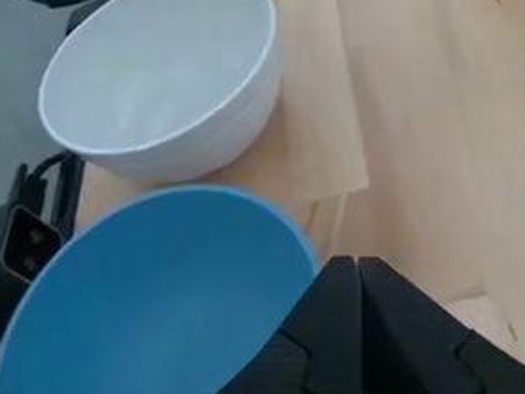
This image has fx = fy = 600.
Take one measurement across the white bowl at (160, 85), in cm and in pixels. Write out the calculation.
Real size: about 14.4 cm
Edge pixels: (40, 89), (279, 66)
Size in the image = sqrt((279 - 40)^2 + (89 - 66)^2) = 240 px
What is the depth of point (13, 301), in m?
0.329
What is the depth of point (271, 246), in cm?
26.2
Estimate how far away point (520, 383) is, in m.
0.063
